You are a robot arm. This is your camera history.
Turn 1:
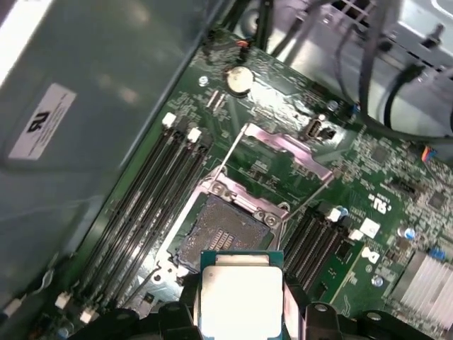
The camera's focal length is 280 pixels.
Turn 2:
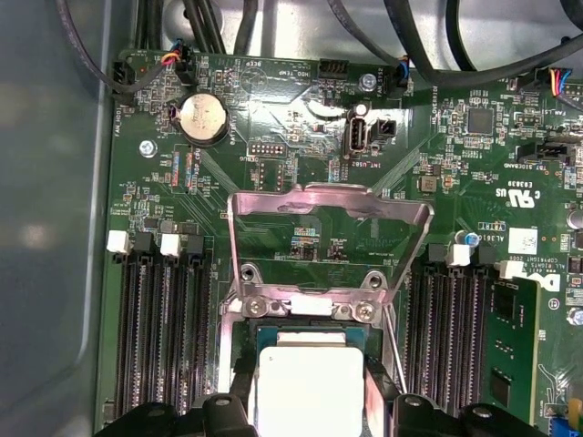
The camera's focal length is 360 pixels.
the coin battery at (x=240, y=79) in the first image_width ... 20 mm
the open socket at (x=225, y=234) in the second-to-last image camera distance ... 212 mm
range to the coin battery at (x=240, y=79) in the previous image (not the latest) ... 209 mm
